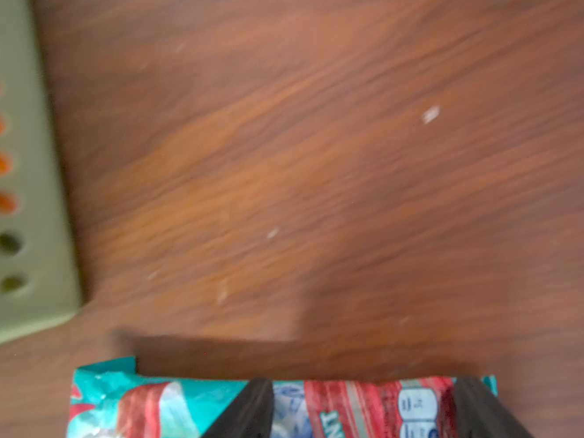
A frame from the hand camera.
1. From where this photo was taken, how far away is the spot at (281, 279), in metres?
0.111 metres or so.
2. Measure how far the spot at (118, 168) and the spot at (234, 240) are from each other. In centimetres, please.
Looks like 5.9 centimetres.
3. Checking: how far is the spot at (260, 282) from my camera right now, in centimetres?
The depth is 11.4 centimetres.
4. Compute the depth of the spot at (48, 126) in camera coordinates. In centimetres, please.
14.1 centimetres.
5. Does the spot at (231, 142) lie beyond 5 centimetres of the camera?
yep
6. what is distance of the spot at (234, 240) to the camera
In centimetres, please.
Maybe 11.8 centimetres.
